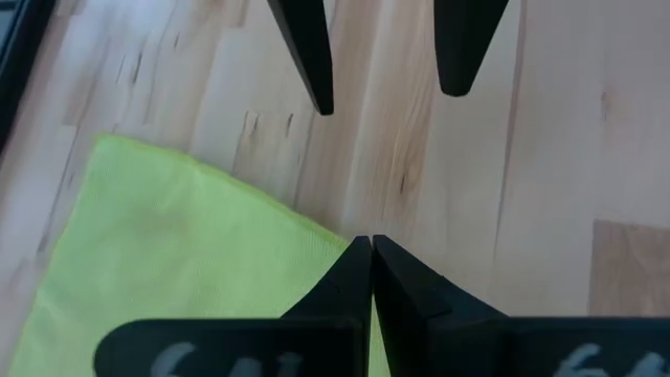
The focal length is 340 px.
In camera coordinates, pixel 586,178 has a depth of 173 mm.
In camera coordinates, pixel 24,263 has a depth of 288 mm.
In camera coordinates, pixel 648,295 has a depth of 155 mm.
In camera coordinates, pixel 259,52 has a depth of 257 mm.
